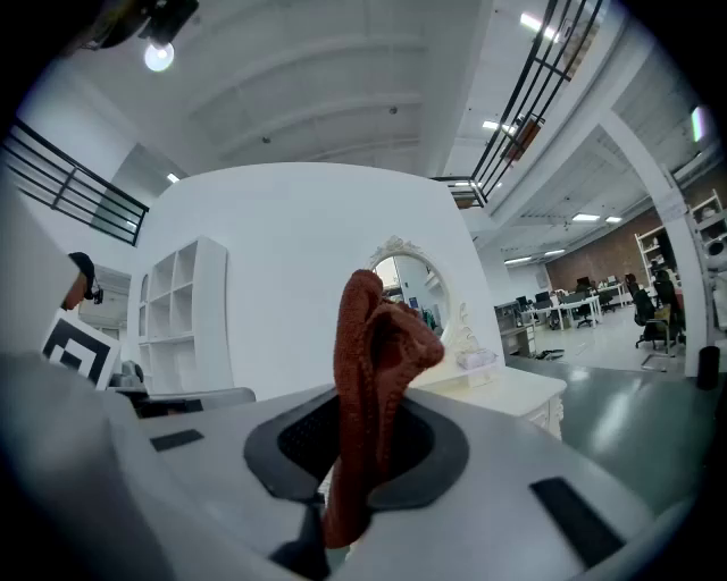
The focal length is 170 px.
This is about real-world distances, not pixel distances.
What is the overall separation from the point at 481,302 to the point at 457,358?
21.5 cm

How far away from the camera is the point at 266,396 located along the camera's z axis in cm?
46.3

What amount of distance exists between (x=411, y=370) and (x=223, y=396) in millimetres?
155

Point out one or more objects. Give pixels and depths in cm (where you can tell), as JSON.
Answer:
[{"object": "mirror", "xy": [415, 292]}, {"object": "cloth", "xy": [372, 364], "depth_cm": 8.8}]

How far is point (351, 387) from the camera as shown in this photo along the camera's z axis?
0.264ft

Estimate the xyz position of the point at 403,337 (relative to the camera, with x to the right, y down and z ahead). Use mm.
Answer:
(20, 23, 86)

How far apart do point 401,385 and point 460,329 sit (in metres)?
0.528

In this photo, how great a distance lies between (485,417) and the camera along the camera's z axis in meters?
0.049

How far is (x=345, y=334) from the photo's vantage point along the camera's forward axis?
9.0 centimetres

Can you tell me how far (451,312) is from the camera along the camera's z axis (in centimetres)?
51.9

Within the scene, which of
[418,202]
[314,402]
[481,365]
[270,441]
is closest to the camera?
[270,441]

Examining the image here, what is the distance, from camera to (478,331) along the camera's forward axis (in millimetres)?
512

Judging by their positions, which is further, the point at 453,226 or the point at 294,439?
the point at 453,226

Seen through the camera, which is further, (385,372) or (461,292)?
(461,292)

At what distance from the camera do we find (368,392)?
0.081 meters

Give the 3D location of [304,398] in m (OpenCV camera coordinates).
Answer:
(-0.030, 0.053, 0.075)

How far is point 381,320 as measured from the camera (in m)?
0.092

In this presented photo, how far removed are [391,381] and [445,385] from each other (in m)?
0.521
